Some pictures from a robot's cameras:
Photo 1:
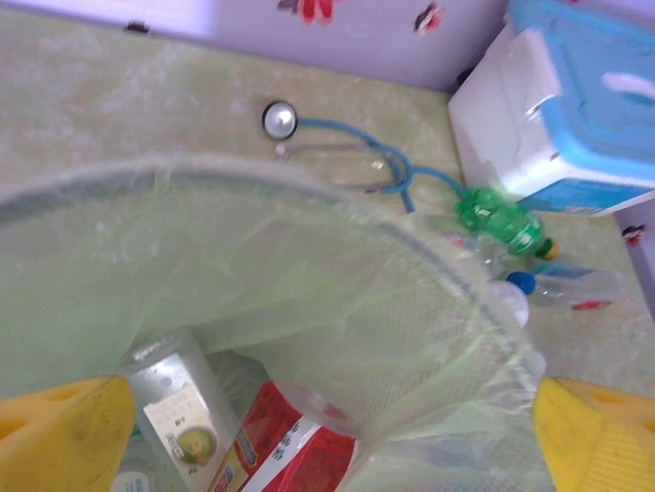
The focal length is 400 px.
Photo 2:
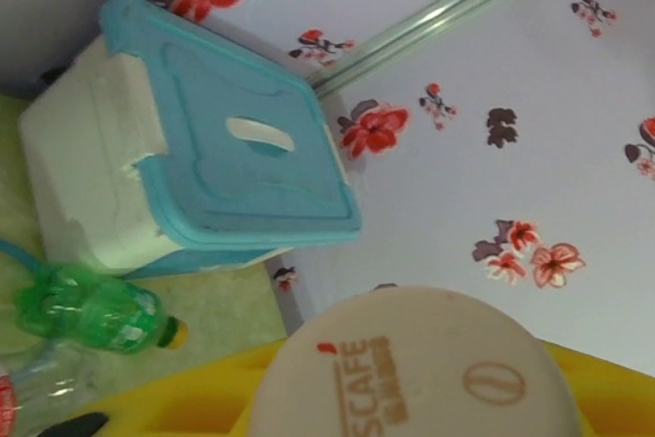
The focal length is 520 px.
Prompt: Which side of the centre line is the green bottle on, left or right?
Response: left

